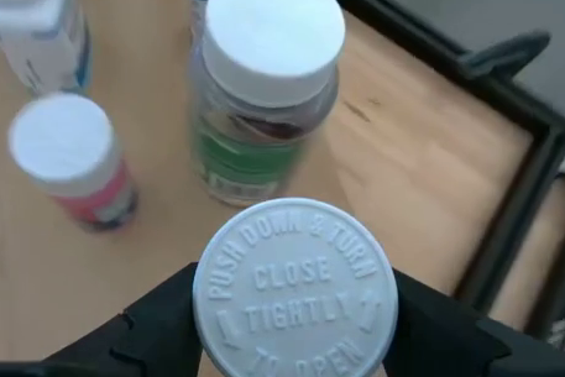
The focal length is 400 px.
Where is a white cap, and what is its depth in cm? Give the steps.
Location: (273, 31)
Endpoints: (202, 45), (341, 45)
Span in the image = 341 - 202 = 139 px
Physical span ≈ 4.8 cm
Depth = focal length × physical span / span in the image = 400 × 4.8 / 139 = 13.8 cm
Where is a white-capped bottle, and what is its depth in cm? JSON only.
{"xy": [31, 16], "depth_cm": 18.9}
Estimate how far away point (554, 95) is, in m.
0.34
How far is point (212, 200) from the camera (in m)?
0.24
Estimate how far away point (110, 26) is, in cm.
26.7
